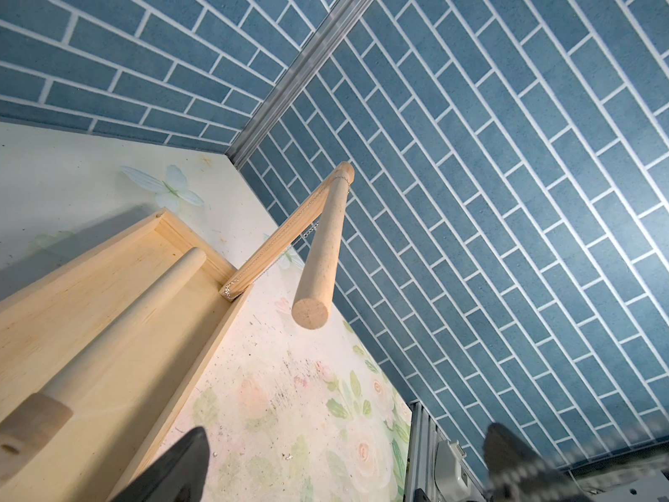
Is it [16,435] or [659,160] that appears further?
[659,160]

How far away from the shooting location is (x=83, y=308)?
0.28 metres

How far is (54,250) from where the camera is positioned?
29.5 centimetres

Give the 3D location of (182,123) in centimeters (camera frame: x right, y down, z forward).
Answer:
(-27.3, -21.4, 53.7)

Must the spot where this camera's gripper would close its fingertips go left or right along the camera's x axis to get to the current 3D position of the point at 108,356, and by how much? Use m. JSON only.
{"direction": "left", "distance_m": 0.121}

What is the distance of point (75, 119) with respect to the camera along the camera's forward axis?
407 millimetres

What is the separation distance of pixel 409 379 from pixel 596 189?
21.02 inches

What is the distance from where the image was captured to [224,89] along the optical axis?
0.54m

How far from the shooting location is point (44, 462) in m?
0.20

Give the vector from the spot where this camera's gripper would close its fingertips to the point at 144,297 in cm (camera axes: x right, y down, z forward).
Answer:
(-12.2, -2.9, 8.8)

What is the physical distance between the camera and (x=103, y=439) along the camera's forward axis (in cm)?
23.5

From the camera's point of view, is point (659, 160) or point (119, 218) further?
point (659, 160)

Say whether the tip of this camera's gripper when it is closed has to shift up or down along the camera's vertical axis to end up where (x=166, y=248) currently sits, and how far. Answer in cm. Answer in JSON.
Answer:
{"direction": "up", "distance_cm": 5.8}

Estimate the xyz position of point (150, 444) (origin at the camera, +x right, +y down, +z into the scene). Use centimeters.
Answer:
(-15.4, 15.2, 23.4)

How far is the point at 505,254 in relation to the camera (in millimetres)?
559

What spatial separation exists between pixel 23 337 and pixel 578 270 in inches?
30.61

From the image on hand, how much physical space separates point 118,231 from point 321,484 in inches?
15.64

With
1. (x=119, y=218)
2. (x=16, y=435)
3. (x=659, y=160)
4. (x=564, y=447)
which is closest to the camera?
(x=16, y=435)

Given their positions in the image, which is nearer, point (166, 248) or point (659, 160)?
point (166, 248)

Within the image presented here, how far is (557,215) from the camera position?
20.23 inches

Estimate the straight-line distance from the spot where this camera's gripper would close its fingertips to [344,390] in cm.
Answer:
44.6

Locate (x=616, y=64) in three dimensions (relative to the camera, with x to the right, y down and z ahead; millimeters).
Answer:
(452, -278, 448)

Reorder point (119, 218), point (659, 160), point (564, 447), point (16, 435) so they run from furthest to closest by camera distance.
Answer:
point (564, 447)
point (659, 160)
point (119, 218)
point (16, 435)

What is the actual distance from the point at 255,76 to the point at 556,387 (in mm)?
864

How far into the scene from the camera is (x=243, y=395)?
1.152 ft

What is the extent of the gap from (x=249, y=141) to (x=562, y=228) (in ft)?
2.22

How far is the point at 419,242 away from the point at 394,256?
0.06 metres
